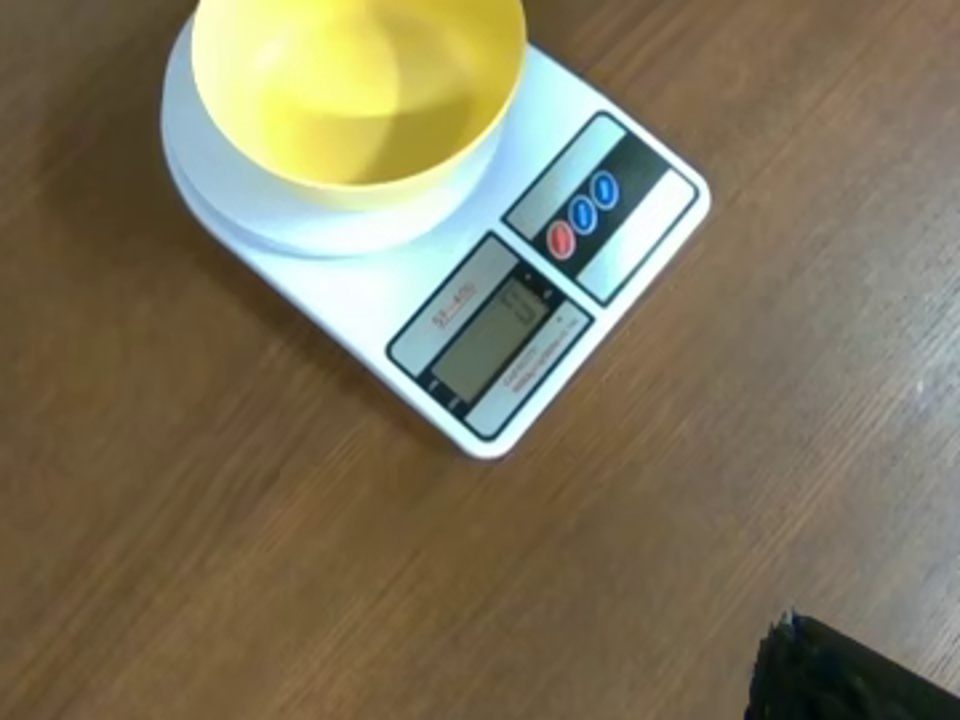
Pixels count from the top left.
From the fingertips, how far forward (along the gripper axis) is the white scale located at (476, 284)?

0.254 m along the approach axis.

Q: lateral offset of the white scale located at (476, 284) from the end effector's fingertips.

0.044 m to the right, roughly.

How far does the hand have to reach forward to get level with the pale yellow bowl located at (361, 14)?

I'd say 0.311 m.

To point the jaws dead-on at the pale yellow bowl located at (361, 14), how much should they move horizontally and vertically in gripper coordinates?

It's 0.002 m to the left and 0.040 m up in the gripper's frame.

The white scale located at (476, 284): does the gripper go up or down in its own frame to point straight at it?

In the gripper's frame, the vertical direction toward the white scale located at (476, 284) is down.

